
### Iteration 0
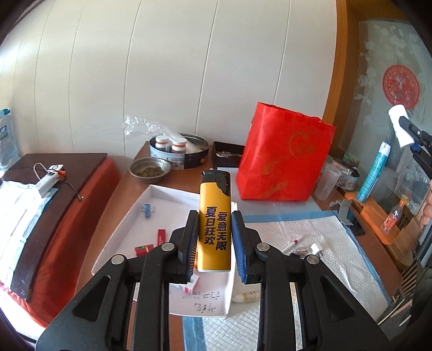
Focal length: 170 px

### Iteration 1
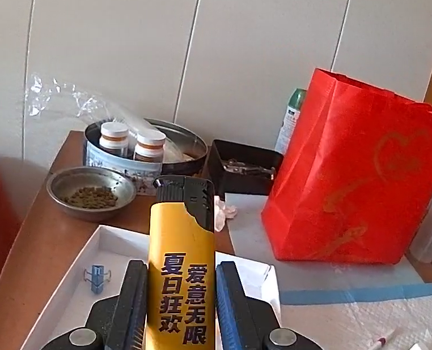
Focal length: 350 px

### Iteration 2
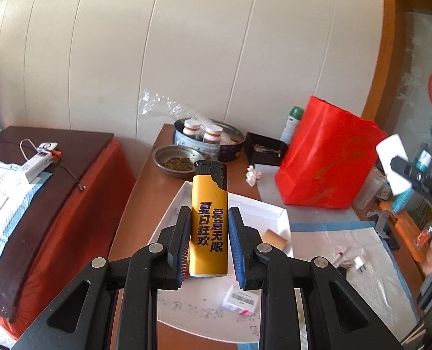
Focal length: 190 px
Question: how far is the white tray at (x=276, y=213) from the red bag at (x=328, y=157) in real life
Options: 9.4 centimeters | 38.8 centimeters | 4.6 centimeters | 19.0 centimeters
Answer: 19.0 centimeters

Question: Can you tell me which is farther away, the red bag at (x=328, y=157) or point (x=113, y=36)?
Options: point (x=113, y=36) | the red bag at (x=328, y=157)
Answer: point (x=113, y=36)

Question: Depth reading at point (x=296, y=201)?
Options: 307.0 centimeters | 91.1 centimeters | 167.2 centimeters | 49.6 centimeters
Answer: 49.6 centimeters

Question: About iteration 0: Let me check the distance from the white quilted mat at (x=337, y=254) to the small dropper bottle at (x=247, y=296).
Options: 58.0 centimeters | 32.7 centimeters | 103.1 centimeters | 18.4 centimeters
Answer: 32.7 centimeters

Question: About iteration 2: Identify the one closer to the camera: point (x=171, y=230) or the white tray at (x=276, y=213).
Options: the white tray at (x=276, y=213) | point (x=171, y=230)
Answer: point (x=171, y=230)

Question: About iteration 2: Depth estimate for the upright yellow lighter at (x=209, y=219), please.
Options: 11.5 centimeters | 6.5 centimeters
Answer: 11.5 centimeters

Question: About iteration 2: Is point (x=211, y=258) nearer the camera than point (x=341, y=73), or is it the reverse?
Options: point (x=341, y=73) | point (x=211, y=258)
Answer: point (x=211, y=258)

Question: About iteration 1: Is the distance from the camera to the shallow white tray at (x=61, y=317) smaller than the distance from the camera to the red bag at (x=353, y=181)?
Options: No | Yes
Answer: Yes

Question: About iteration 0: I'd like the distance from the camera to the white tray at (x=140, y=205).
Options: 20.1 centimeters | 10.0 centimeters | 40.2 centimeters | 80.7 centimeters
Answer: 40.2 centimeters

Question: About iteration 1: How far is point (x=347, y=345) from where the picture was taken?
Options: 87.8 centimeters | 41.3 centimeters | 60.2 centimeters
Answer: 41.3 centimeters

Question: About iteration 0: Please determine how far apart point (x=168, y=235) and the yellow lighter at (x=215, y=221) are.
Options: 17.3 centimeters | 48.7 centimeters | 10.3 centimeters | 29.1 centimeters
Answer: 29.1 centimeters

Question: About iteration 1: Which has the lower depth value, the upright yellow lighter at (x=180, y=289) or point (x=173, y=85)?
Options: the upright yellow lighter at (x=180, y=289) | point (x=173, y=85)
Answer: the upright yellow lighter at (x=180, y=289)

